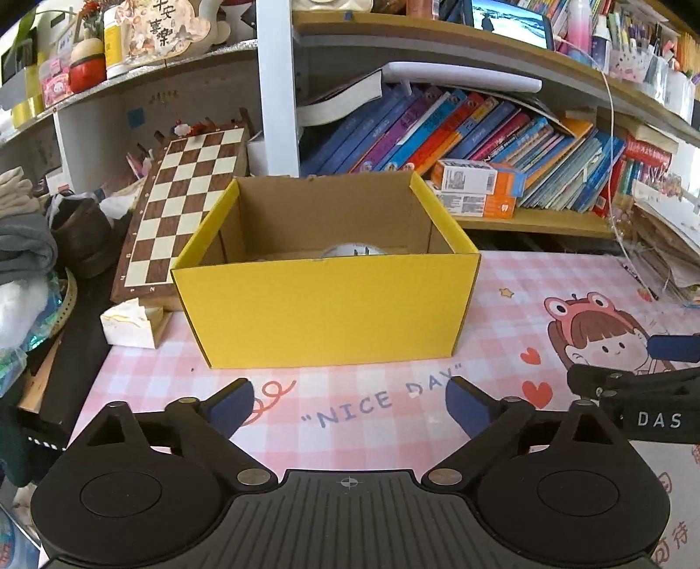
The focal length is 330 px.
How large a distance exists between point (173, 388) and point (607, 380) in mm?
339

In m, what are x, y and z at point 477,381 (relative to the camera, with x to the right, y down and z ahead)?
(0.120, 0.075, 0.288)

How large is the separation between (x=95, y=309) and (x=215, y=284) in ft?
0.72

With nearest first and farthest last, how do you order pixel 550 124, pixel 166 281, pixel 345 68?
pixel 166 281
pixel 550 124
pixel 345 68

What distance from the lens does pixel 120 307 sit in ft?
0.99

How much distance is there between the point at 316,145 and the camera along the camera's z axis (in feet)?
1.50

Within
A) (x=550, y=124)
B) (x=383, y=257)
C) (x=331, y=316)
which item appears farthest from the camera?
(x=550, y=124)

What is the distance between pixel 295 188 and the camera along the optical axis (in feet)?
1.31

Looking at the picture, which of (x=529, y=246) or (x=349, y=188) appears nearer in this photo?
(x=349, y=188)

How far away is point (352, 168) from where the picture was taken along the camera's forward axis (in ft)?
1.57

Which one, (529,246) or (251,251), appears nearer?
(251,251)

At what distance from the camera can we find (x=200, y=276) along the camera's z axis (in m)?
0.23

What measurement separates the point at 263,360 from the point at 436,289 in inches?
6.53

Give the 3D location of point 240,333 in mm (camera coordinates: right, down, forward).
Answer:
(-94, 27, 267)

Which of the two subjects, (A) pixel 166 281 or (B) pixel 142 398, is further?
(A) pixel 166 281

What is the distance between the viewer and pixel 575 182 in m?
0.49

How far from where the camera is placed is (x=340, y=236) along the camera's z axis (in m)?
0.45

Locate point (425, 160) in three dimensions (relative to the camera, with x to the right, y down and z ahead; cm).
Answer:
(11.6, -22.2, 46.9)

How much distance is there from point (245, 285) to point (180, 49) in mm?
318

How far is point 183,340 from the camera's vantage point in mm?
324

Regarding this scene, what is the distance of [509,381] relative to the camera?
284mm

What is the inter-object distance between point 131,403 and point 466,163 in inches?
20.88

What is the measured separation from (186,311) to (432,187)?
385 mm
